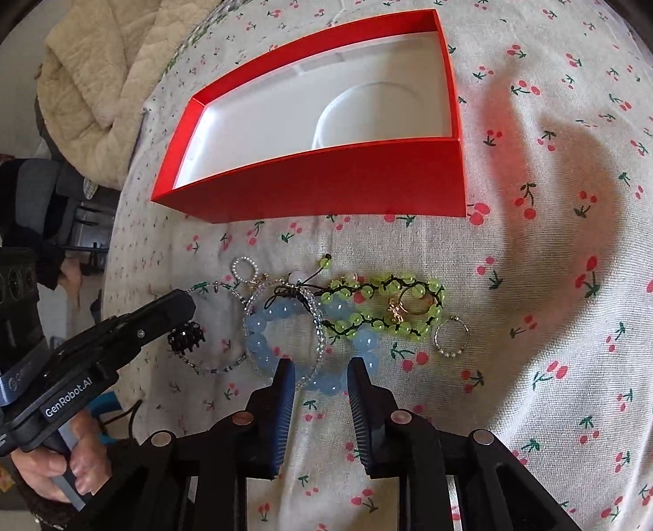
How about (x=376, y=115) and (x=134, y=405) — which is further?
(x=134, y=405)

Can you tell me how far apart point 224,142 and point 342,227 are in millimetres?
94

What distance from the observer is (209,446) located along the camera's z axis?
0.193 ft

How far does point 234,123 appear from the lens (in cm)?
15.2

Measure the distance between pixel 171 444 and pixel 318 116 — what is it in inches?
5.75

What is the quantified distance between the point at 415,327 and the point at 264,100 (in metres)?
0.151

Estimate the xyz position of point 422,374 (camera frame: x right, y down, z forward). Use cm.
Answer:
(4.3, 4.7, 11.0)

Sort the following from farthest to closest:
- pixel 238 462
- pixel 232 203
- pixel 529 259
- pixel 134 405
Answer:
pixel 134 405 > pixel 232 203 > pixel 529 259 > pixel 238 462

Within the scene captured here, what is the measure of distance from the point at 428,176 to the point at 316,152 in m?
0.039

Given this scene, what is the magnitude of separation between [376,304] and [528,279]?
0.232 feet

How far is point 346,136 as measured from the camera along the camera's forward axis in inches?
4.39

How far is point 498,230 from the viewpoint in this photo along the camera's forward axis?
102 mm

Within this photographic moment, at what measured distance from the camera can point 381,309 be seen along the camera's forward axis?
0.408ft

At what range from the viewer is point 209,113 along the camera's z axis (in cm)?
16.8

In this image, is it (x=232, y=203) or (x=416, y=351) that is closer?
(x=416, y=351)

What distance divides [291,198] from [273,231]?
38mm

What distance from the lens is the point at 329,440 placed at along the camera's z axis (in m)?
0.118

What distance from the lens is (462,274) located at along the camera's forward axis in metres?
0.107

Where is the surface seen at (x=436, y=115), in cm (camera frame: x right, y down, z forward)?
(4.1, -5.7, 8.6)

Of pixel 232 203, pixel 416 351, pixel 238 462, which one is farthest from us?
pixel 232 203

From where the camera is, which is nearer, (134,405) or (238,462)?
(238,462)

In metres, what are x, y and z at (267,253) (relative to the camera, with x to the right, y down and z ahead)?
(-0.035, -0.008, 0.162)

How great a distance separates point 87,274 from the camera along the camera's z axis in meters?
1.493
